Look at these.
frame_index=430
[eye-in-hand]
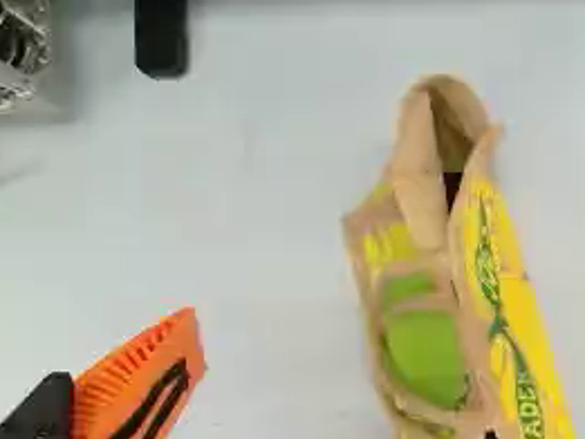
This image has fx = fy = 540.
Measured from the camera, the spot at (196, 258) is 81 cm away.
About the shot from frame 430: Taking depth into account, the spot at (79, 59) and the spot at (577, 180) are 76 cm apart.
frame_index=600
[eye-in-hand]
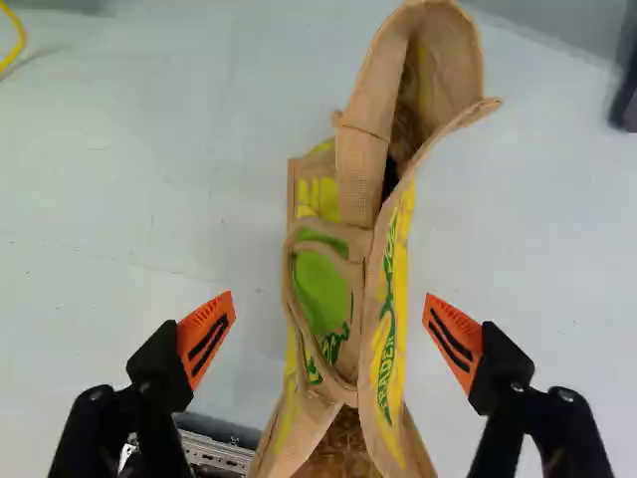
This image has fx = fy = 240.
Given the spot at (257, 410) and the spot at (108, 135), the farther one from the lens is the spot at (257, 410).
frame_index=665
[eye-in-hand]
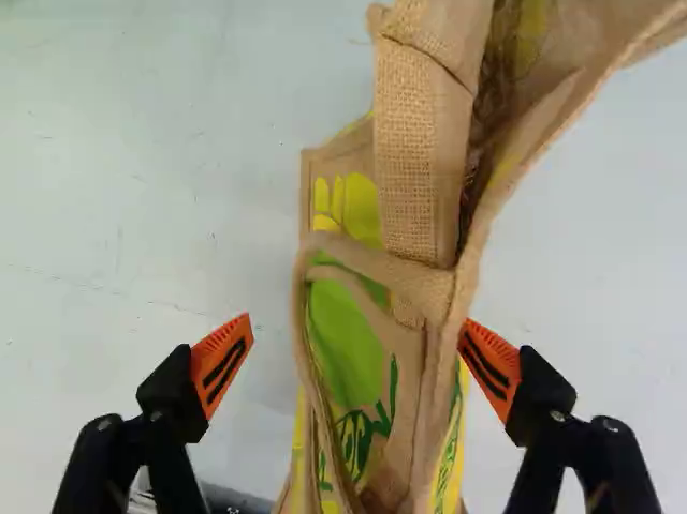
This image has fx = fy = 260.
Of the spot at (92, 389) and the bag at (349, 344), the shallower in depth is the bag at (349, 344).
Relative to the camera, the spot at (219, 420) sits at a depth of 44 cm.
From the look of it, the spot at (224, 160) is 35 cm from the camera.
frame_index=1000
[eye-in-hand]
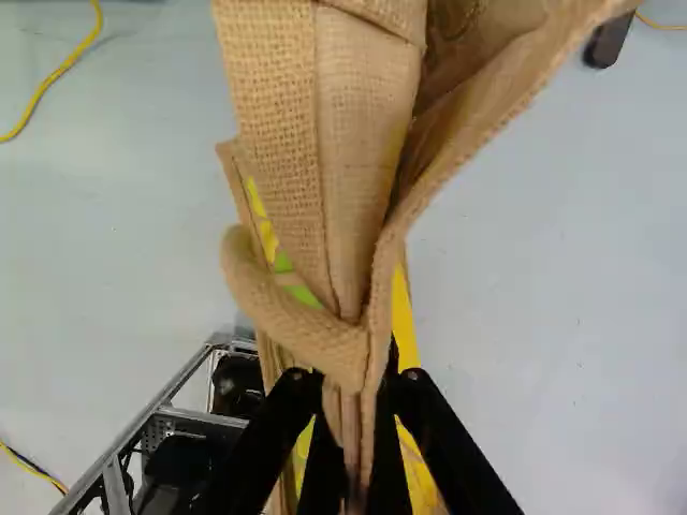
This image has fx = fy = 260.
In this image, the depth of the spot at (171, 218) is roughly 66 cm.
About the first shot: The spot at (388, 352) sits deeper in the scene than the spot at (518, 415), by 20 cm.
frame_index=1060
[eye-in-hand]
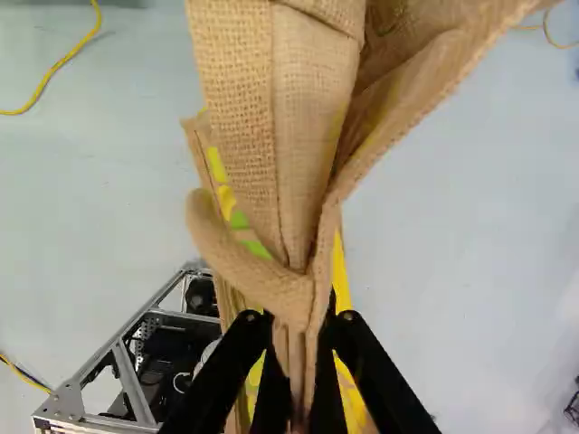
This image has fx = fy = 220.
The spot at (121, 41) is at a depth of 61 cm.
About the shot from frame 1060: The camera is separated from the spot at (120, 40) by 61 cm.
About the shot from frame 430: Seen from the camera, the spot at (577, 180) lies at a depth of 71 cm.
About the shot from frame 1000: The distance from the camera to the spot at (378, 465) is 9 cm.
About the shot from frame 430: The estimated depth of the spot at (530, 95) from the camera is 74 cm.
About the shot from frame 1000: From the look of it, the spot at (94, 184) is 63 cm from the camera.
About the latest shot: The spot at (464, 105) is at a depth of 71 cm.
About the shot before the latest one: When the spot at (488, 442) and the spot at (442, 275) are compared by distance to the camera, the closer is the spot at (442, 275).
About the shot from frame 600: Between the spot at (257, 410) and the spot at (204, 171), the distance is 53 cm.
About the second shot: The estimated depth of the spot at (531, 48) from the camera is 41 cm.
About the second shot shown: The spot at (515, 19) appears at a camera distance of 40 cm.
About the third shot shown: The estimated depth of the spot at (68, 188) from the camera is 36 cm.
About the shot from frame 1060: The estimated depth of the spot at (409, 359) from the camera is 100 cm.
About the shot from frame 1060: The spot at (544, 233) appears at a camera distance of 86 cm.
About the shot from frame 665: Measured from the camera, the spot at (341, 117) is 33 cm away.
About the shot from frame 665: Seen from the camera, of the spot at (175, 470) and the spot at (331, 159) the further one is the spot at (331, 159).
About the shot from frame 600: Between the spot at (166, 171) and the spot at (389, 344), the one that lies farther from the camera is the spot at (166, 171).
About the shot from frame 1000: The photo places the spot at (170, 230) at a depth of 67 cm.
